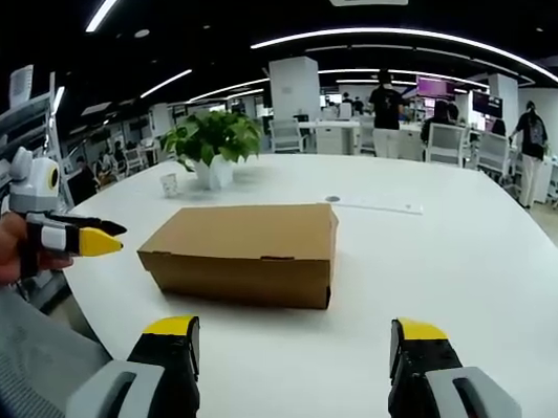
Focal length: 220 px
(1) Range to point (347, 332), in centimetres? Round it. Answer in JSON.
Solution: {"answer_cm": 23}
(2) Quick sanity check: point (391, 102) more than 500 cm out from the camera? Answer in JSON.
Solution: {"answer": false}
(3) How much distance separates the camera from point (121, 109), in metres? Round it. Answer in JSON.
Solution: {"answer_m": 4.55}
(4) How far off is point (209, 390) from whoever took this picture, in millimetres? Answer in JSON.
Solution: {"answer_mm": 178}
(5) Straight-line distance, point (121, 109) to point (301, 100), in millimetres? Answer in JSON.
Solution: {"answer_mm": 5001}
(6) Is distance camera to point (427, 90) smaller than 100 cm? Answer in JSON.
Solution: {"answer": false}
